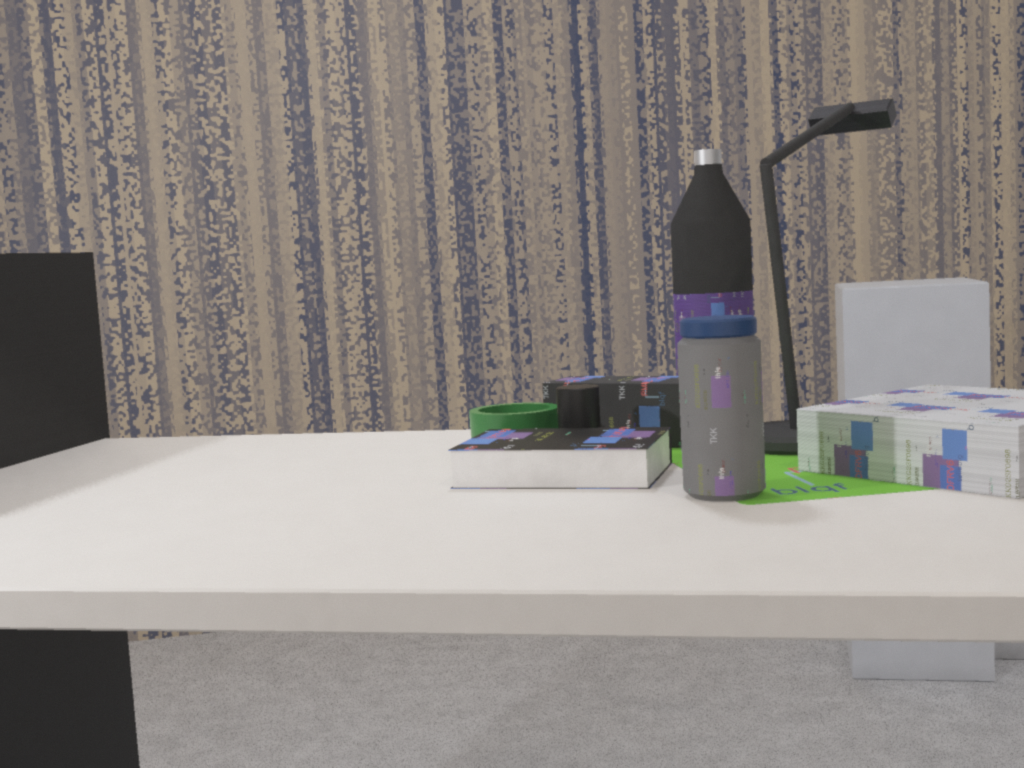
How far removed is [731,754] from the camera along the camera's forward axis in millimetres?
2440

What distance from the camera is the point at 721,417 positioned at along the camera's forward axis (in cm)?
96.5

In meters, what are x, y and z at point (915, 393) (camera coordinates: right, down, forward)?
(0.382, 0.009, 1.145)

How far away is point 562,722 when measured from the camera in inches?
104.59

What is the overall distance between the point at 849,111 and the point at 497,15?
90.58 inches

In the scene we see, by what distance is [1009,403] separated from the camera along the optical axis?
3.425ft

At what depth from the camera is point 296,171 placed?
3396mm

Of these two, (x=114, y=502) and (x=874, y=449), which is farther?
(x=114, y=502)

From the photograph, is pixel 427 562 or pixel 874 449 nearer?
pixel 427 562

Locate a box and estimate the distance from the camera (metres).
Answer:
(921, 438), 0.988 metres

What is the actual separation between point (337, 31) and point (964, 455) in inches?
109.09

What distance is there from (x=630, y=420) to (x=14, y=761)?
0.80m

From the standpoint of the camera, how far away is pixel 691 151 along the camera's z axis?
11.842ft

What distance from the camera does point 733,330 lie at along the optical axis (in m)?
0.96

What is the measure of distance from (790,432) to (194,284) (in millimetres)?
2484

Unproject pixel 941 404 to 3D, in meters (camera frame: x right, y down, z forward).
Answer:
(0.376, 0.018, 1.061)

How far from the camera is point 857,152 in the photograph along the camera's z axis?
371.0cm

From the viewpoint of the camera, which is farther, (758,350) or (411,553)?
(758,350)
